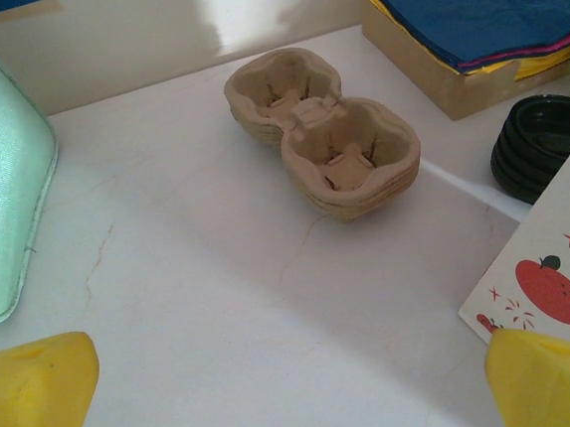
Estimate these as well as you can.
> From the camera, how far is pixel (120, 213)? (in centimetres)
41.5 centimetres
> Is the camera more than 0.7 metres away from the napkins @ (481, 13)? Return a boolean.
false
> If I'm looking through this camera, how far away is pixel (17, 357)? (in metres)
0.079 metres
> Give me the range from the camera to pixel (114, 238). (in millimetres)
397 millimetres
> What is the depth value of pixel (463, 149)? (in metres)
0.397 metres
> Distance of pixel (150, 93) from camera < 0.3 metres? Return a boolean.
false
